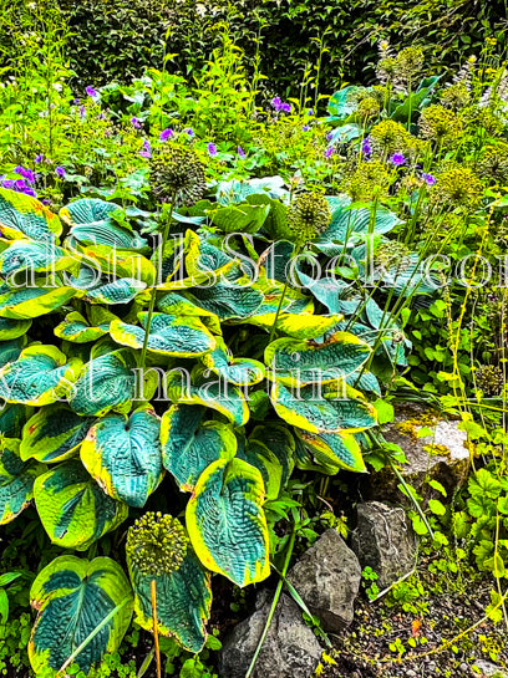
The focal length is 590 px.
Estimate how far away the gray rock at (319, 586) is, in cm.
165.9
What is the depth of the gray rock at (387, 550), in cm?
181.1
